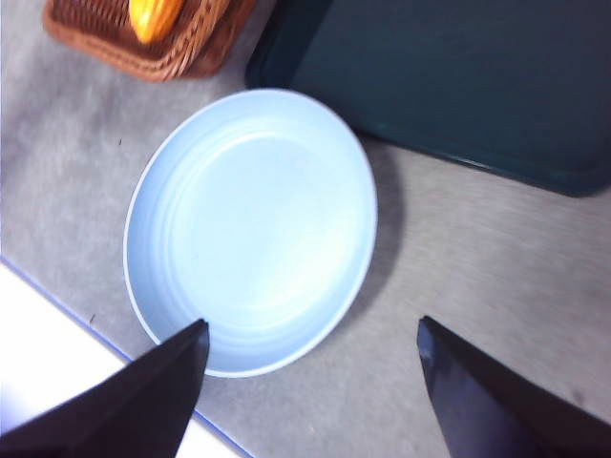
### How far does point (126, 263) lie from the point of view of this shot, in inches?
12.1 in.

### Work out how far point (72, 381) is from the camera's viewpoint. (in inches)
13.8 in.

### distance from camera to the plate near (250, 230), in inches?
12.5 in.

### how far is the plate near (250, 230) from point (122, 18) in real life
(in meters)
0.254 m.

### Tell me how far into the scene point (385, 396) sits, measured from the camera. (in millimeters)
254 mm.

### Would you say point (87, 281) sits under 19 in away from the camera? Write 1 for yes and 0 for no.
1

